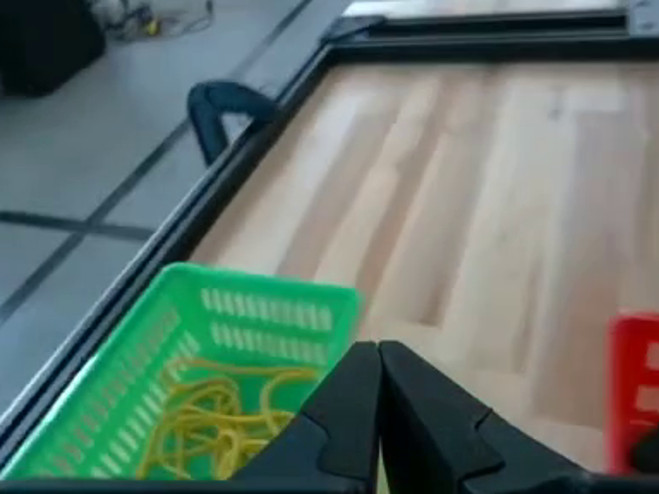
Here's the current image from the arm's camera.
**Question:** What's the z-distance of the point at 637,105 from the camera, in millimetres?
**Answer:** approximately 440 mm

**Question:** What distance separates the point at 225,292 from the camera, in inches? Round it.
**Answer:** approximately 11 in

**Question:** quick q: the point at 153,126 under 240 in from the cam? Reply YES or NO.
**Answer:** YES

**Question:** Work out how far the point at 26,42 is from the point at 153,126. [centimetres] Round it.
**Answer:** approximately 106 cm

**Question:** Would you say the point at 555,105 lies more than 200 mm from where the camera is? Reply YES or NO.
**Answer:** YES

